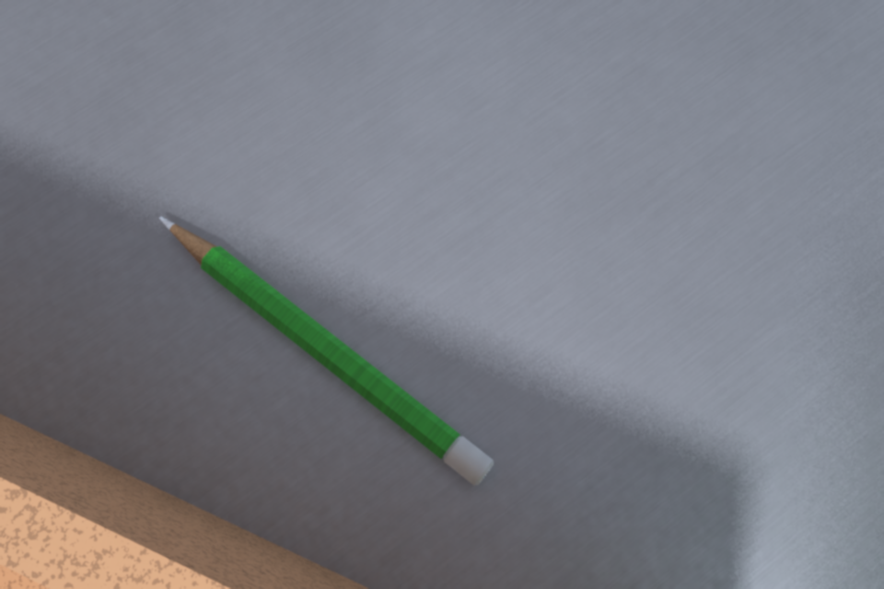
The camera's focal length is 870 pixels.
the surface at (x=388, y=388) → the pencil at (x=337, y=357) length: 1.9 cm
the surface at (x=298, y=345) to the surface at (x=363, y=63) dist: 10.8 cm
distant one of the surface at (x=45, y=447), the surface at (x=4, y=75): the surface at (x=4, y=75)
depth at the surface at (x=363, y=63): 31.8 cm
the pencil at (x=337, y=357) depth (from camera): 28.0 cm
the surface at (x=388, y=388) depth estimate: 27.7 cm
